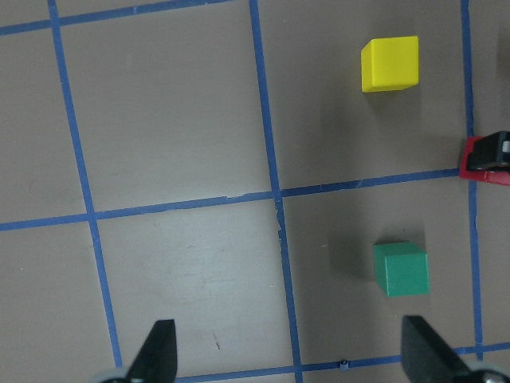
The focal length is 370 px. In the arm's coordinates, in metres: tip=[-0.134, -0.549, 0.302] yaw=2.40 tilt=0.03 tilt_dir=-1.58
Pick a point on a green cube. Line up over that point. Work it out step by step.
Green cube: pixel (401, 263)
Going straight down, the gripper lands at: (273, 216)
Offset right in the image: about 0.144 m
Offset up in the image: about -0.050 m
Image right, in the arm's axes = (cos(yaw), sin(yaw)) = (cos(2.40), sin(2.40)) = (-0.737, 0.675)
Image up, in the arm's axes = (-sin(yaw), cos(yaw)) = (-0.675, -0.737)
Move = offset right * image right + offset up * image up = 0.144 * (-0.737, 0.675) + (-0.050) * (-0.675, -0.737) = (-0.072, 0.134) m
New position = tip + move = (-0.134, -0.549) + (-0.072, 0.134) = (-0.206, -0.415) m
Length of the move = sqrt((-0.072)^2 + 0.134^2) = 0.152 m
Lined up to begin with (within 0.02 m)? 0.152 >= 0.02, so no
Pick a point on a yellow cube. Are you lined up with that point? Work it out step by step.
Yellow cube: pixel (388, 59)
Going straight down, the gripper lands at: (273, 216)
Offset right in the image: about 0.122 m
Offset up in the image: about 0.174 m
Image right, in the arm's axes = (cos(yaw), sin(yaw)) = (cos(2.40), sin(2.40)) = (-0.737, 0.675)
Image up, in the arm's axes = (-sin(yaw), cos(yaw)) = (-0.675, -0.737)
Move = offset right * image right + offset up * image up = 0.122 * (-0.737, 0.675) + 0.174 * (-0.675, -0.737) = (-0.207, -0.046) m
New position = tip + move = (-0.134, -0.549) + (-0.207, -0.046) = (-0.341, -0.595) m
Length of the move = sqrt((-0.207)^2 + (-0.046)^2) = 0.212 m
Lined up (within 0.02 m)? 0.212 >= 0.02, so no
